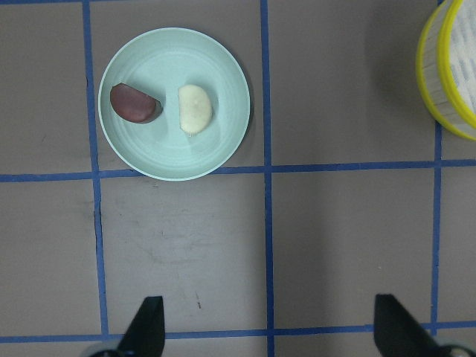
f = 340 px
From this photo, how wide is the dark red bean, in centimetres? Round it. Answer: approx. 4 centimeters
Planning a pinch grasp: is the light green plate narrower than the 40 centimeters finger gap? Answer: yes
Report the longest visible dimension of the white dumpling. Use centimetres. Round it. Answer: approx. 6 centimeters
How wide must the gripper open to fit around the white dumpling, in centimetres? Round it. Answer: approx. 4 centimeters
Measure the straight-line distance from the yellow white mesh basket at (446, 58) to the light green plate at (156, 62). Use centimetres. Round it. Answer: approx. 37 centimeters
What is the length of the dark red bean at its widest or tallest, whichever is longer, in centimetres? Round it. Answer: approx. 6 centimeters
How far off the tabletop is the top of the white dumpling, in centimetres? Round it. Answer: approx. 4 centimeters
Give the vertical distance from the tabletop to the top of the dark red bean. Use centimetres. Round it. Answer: approx. 4 centimeters
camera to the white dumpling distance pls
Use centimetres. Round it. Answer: approx. 44 centimeters
